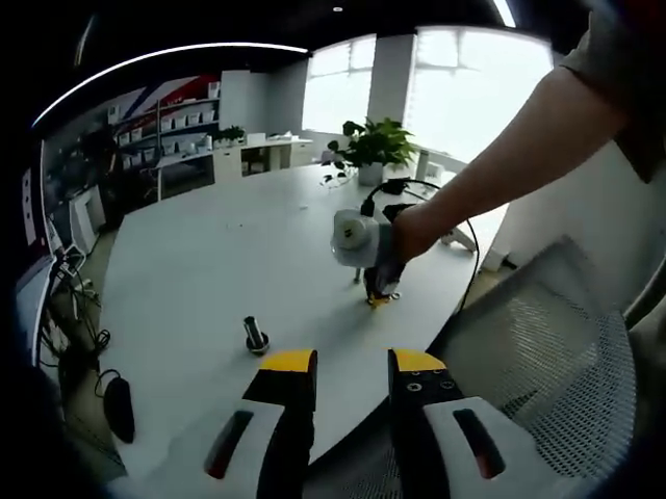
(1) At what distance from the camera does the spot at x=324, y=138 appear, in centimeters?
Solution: 369.1
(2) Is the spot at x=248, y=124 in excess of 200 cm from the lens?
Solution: Yes.
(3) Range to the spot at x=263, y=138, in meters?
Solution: 2.956
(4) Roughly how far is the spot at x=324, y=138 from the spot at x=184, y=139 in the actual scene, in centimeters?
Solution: 351.0
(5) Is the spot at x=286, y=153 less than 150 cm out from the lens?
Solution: No.
